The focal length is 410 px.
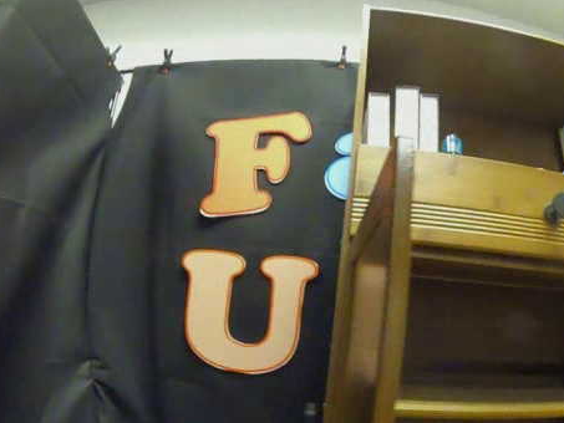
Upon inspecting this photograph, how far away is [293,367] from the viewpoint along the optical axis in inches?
32.32

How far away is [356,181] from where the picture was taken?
19.82 inches

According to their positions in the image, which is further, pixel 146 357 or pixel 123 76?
pixel 123 76

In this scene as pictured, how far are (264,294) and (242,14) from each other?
1903 mm

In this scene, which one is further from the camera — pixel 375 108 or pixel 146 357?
pixel 146 357

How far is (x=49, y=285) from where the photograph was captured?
0.755m

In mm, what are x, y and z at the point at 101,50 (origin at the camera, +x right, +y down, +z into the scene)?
(-523, -553, 991)

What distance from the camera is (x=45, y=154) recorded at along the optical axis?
77.5 centimetres

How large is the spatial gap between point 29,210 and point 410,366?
85.8 cm

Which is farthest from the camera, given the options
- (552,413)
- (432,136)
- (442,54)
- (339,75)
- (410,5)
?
(410,5)

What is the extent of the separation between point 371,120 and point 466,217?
0.894ft

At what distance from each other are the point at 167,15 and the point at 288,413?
240.1 cm

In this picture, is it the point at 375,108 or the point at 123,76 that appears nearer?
the point at 375,108

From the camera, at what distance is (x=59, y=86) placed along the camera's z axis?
2.636 feet

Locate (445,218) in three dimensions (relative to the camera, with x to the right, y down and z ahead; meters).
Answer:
(0.201, 0.004, 0.465)

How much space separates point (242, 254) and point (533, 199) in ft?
2.068

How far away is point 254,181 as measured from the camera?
95.8 centimetres

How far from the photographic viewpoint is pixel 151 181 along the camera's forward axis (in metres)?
1.015

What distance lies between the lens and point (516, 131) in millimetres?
903

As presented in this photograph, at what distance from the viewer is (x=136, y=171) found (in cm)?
101.4

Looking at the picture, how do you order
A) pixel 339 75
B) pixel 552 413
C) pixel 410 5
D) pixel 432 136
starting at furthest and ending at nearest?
1. pixel 410 5
2. pixel 339 75
3. pixel 432 136
4. pixel 552 413

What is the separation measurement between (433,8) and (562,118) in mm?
1660

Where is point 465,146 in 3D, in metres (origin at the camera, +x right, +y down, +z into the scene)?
(0.442, -0.200, 0.904)
